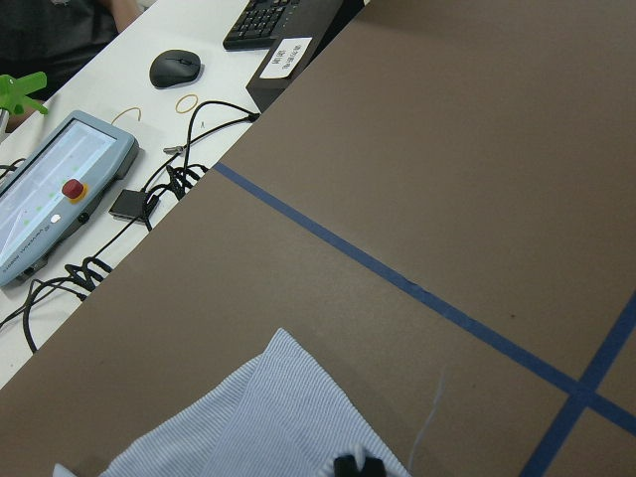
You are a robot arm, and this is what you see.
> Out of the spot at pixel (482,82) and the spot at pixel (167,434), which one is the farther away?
the spot at pixel (482,82)
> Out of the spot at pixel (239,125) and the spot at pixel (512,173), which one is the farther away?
the spot at pixel (239,125)
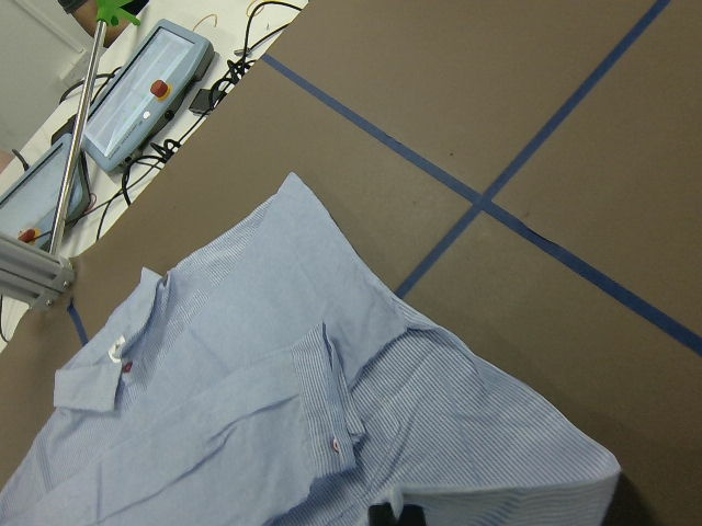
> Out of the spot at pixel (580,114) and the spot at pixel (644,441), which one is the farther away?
the spot at pixel (580,114)
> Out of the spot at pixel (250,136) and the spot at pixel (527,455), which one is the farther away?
the spot at pixel (250,136)
